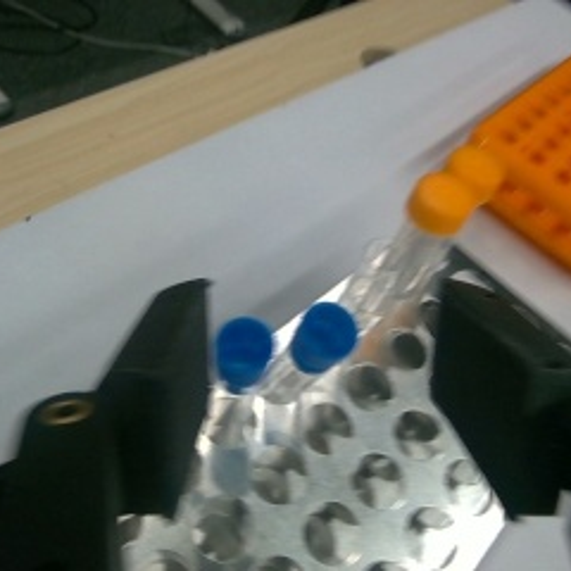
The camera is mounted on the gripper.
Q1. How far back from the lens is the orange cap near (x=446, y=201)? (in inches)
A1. I'd estimate 6.8 in.

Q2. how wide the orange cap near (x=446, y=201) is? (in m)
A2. 0.020 m wide.

